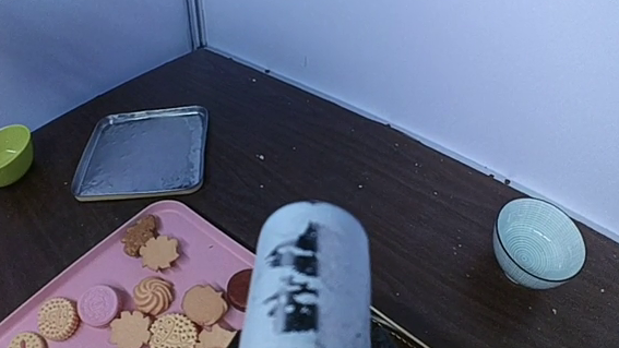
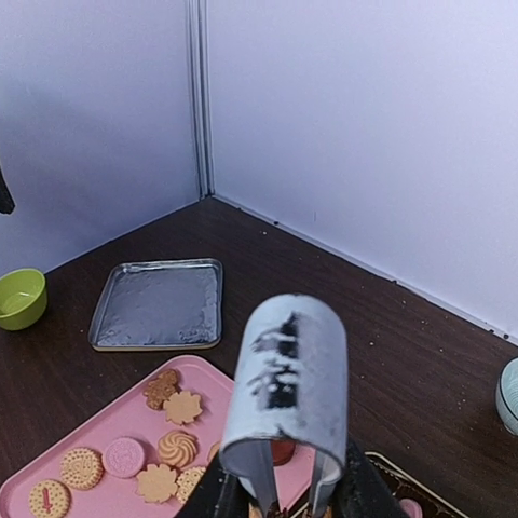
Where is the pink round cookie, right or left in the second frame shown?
Left.

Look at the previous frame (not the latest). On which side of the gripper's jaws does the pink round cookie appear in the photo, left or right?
Left.

